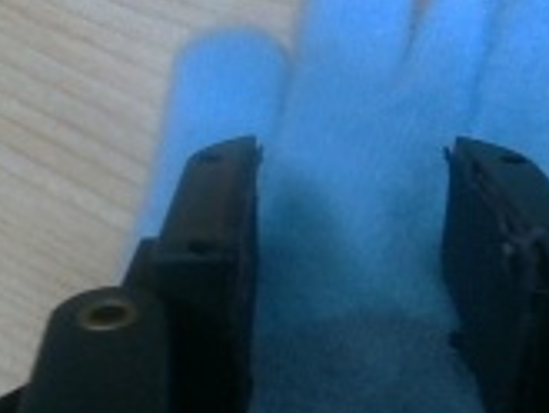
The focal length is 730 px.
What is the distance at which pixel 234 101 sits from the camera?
0.109 m

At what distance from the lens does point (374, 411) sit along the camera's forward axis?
89 millimetres

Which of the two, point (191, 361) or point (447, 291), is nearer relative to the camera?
point (191, 361)

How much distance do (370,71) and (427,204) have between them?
24 mm

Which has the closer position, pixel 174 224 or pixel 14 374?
pixel 174 224

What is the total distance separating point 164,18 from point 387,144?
0.190ft

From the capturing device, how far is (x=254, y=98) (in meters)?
0.109

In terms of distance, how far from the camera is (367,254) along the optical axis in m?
0.097

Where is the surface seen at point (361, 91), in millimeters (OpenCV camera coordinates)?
(13, -17, 108)

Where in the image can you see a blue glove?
(444, 154)

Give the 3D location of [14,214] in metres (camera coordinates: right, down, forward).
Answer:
(-0.044, 0.001, 0.124)

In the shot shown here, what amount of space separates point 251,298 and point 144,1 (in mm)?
78

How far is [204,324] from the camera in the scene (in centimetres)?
7.2

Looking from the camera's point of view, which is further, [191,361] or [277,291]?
[277,291]

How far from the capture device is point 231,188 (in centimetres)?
8.5

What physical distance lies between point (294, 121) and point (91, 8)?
0.058m

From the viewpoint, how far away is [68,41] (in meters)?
0.138

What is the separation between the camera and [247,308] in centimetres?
8.3
